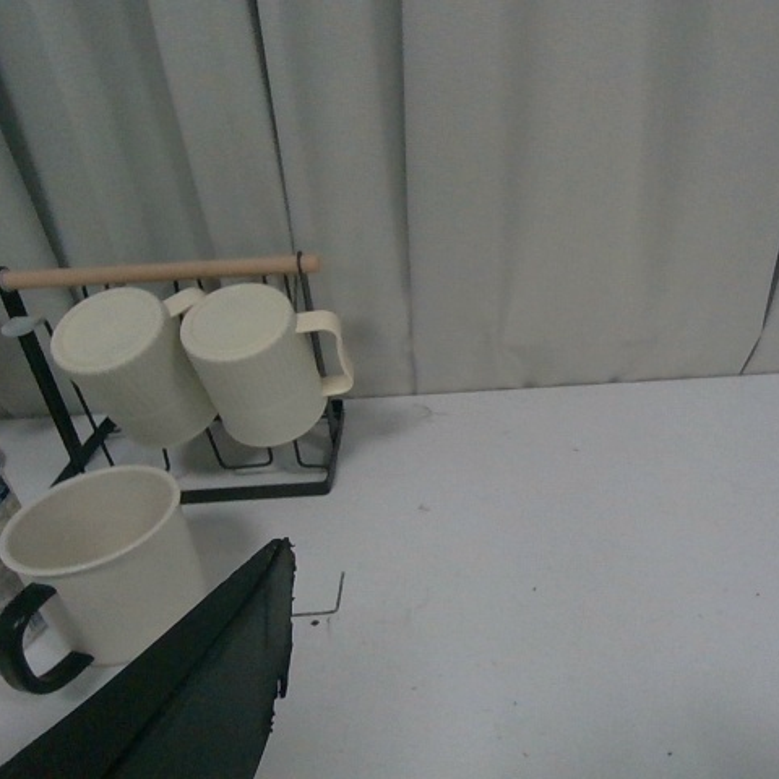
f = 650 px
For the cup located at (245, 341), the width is 10 cm.
